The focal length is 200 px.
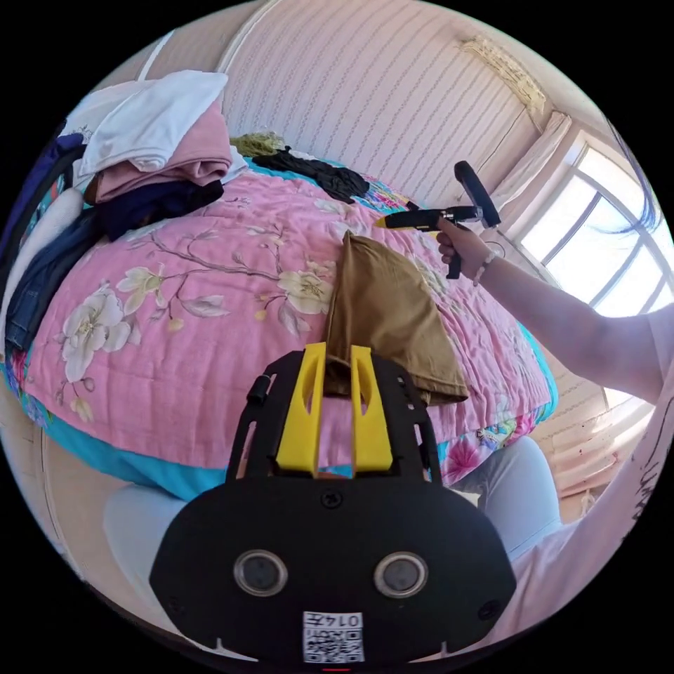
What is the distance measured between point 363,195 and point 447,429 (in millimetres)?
978

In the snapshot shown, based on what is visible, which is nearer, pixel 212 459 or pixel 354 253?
pixel 212 459

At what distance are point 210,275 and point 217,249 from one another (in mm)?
56

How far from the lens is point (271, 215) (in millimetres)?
336

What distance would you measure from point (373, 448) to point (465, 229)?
1.082 ft

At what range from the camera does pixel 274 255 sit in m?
0.264

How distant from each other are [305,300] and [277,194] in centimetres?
37.6

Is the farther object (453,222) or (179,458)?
(453,222)

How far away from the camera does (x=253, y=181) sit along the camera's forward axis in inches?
16.00

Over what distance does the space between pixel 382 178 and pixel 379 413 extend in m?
1.971

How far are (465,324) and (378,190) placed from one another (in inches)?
41.65

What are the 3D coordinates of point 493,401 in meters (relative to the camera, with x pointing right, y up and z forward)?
(0.308, -0.115, 0.313)

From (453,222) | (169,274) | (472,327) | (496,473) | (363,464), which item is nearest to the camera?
(363,464)

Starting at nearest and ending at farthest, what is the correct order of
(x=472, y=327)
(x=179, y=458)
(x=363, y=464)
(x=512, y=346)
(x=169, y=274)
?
(x=363, y=464)
(x=179, y=458)
(x=169, y=274)
(x=472, y=327)
(x=512, y=346)

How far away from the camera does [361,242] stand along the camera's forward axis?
37.5 centimetres

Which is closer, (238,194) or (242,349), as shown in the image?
(242,349)

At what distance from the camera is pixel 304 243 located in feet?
1.057

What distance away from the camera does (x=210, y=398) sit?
0.490 ft

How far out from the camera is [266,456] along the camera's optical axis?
0.198ft

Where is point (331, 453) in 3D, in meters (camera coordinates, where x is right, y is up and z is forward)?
(-0.008, -0.108, 0.178)

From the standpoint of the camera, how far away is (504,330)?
570mm

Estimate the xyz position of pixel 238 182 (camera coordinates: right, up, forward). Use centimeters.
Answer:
(-26.9, 43.1, 37.9)

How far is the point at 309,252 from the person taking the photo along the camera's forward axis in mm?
313
